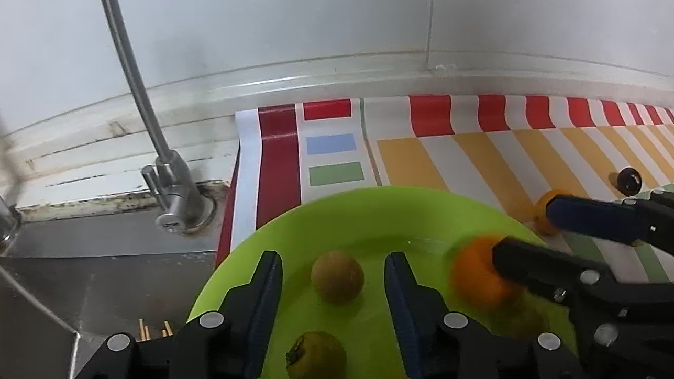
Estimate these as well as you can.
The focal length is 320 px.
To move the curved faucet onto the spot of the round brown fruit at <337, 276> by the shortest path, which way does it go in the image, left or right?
right

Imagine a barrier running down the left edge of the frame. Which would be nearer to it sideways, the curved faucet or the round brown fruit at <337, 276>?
the curved faucet

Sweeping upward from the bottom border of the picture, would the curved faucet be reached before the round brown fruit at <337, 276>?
no

